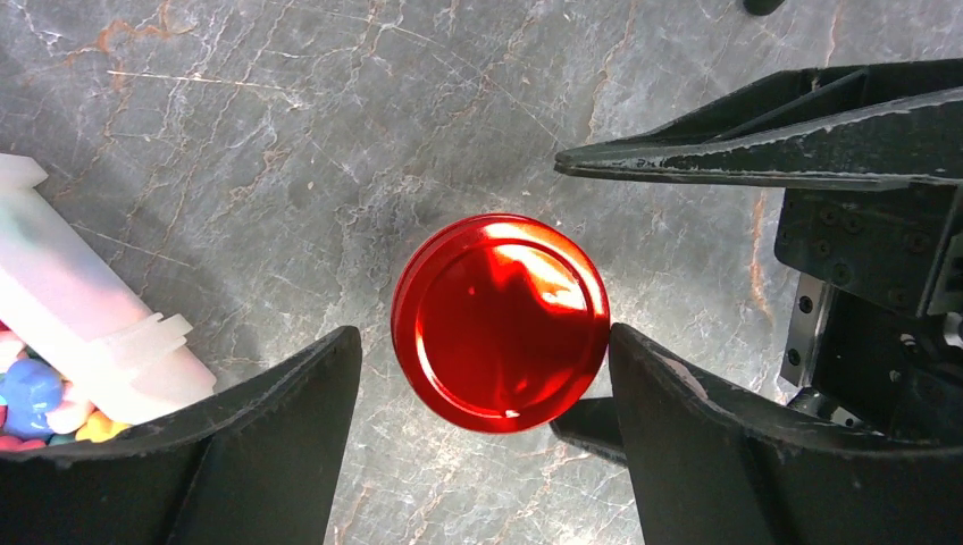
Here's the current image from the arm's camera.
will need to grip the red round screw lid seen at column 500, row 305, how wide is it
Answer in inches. 2.5
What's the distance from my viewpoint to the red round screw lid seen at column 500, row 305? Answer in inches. 5.5
